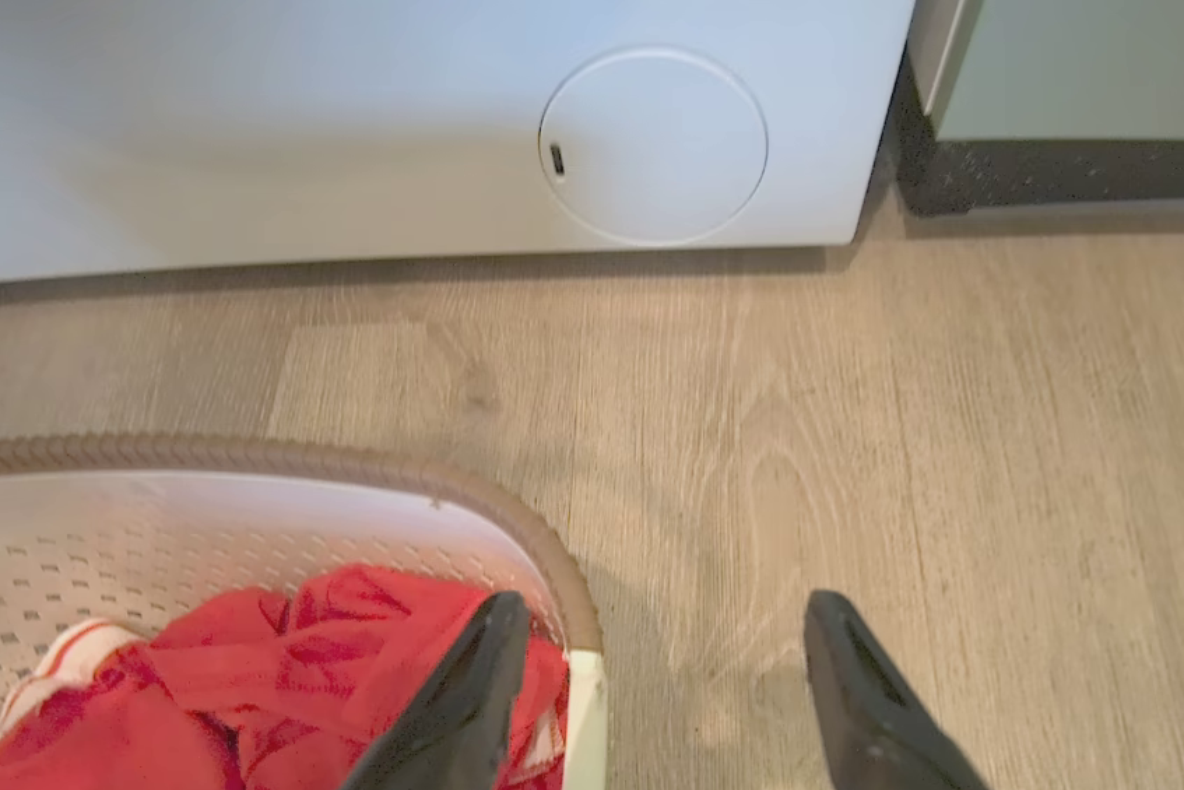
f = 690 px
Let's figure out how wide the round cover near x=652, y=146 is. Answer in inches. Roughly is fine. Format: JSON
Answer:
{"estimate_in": 4}
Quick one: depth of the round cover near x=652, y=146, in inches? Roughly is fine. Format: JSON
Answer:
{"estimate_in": 13}
